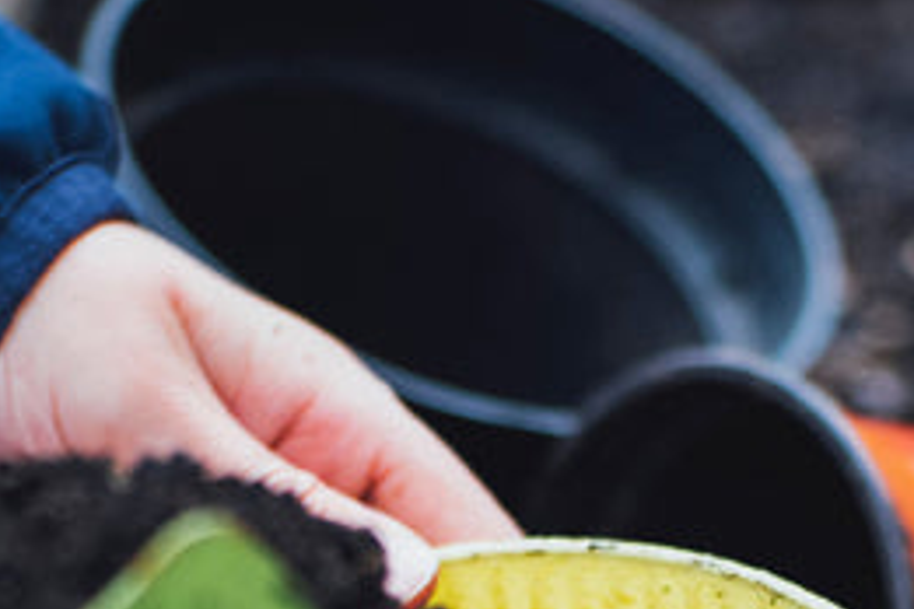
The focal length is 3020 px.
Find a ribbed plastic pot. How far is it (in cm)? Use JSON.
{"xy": [460, 169], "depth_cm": 64.1}
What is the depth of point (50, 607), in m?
0.34
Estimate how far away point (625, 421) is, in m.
0.53
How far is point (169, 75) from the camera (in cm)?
59.1
